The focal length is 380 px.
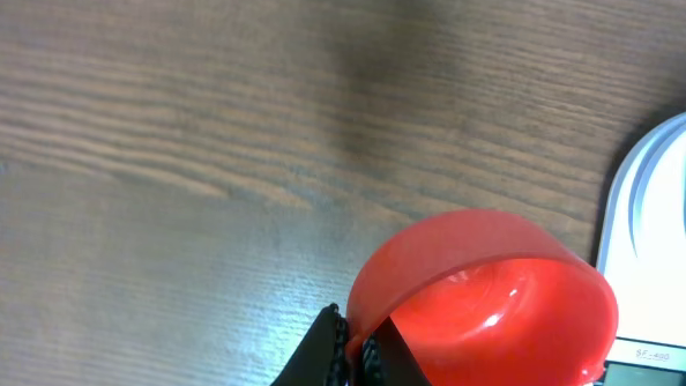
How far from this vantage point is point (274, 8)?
0.259 metres

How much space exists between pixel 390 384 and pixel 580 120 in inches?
10.41

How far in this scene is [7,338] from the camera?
0.261 m

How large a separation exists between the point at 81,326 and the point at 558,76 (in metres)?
0.373

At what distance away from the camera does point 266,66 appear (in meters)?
0.259

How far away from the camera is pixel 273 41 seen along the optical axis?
0.259m

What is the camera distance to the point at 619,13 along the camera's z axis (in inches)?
10.06

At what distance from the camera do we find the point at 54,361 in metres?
0.260

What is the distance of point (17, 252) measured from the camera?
0.855ft

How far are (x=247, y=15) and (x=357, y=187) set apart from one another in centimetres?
13.9

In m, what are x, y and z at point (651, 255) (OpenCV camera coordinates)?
(0.192, 0.039, 0.224)

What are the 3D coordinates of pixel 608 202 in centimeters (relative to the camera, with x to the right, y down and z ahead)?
(18.1, 0.7, 24.8)

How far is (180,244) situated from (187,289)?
3.1 centimetres

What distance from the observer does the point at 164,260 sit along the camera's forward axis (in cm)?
25.9

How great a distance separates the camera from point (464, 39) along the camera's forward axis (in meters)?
0.257

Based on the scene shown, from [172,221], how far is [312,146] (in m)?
0.108

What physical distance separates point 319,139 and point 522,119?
0.142m

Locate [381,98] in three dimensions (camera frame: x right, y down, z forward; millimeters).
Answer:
(27, -64, 258)
